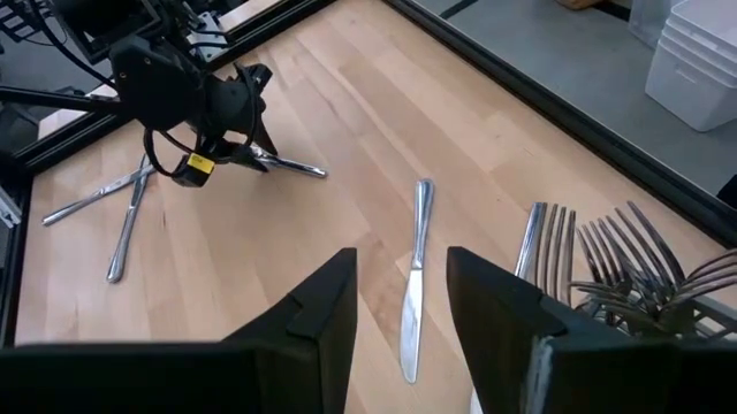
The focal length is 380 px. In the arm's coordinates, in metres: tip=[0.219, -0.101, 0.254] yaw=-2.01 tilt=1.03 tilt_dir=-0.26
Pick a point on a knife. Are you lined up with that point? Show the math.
Knife: pixel (423, 190)
Where the gripper would land, going straight down: (466, 407)
Offset right in the image ≈ -0.014 m
Offset up in the image ≈ 0.219 m
Image right, in the arm's axes = (cos(yaw), sin(yaw)) = (cos(-2.01), sin(-2.01)) = (-0.425, -0.905)
Image up, in the arm's axes = (-sin(yaw), cos(yaw)) = (0.905, -0.425)
Move = offset right · image right + offset up · image up = -0.014 · (-0.425, -0.905) + 0.219 · (0.905, -0.425) = (0.204, -0.080) m
New position = tip + move = (0.219, -0.101) + (0.204, -0.080) = (0.423, -0.181) m
Length of the move = √(0.204² + (-0.080)²) = 0.219 m
Lined up (within 0.02 m)? 0.219 ≥ 0.02, so no
